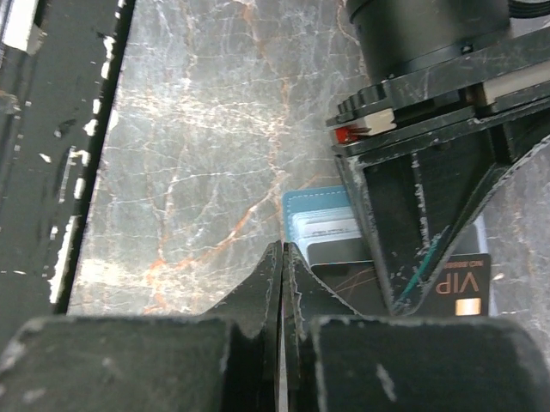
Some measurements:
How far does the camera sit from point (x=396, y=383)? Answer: 1.2 in.
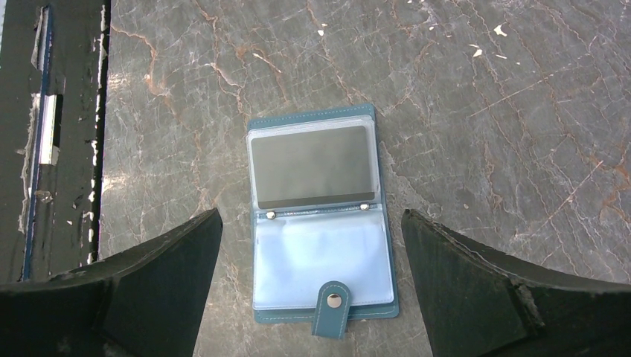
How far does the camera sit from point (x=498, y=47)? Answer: 9.8 in.
